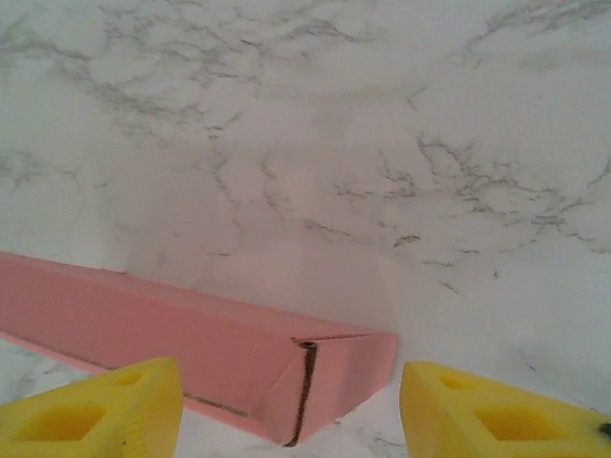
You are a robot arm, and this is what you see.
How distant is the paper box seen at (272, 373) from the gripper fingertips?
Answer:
0.024 meters
